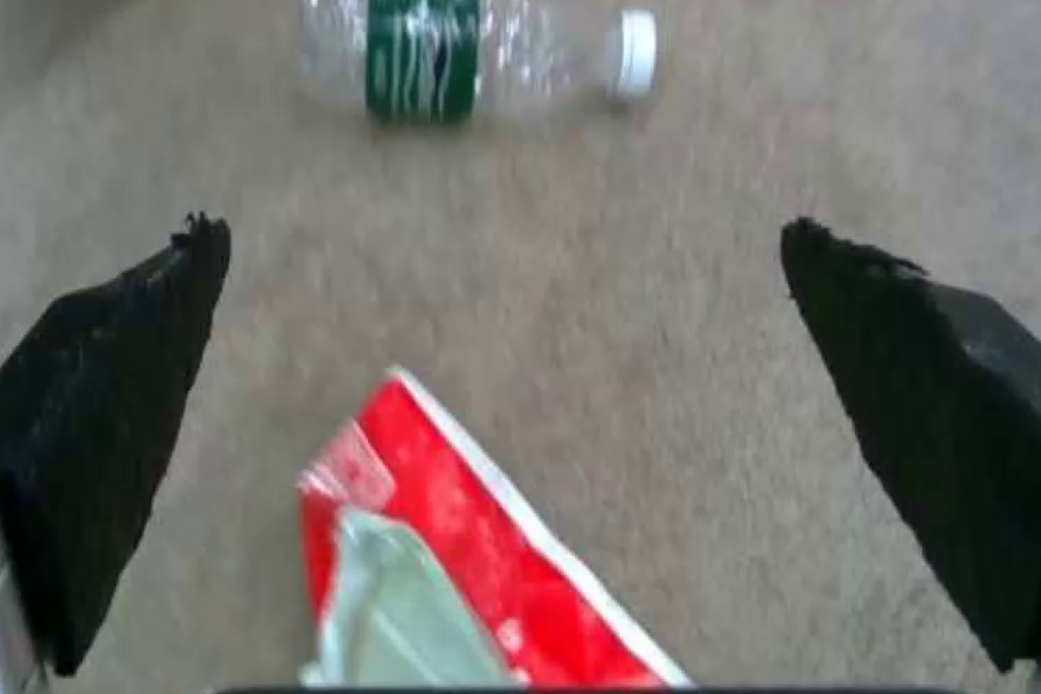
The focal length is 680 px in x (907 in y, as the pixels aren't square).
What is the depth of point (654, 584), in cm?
27.0
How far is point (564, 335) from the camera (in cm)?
31.9
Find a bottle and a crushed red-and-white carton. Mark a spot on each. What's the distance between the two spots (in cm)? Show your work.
Bottle: at (412, 39), depth ≈ 32.5 cm
Crushed red-and-white carton: at (407, 501), depth ≈ 24.9 cm
Offset across the image ≈ 14.4 cm
Depth offset = 32.5 - 24.9 = 7.6 cm
Distance = √(offset across the image² + depth offset²) = √(14.4² + 7.6²) = 16.3 cm
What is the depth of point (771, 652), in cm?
25.9
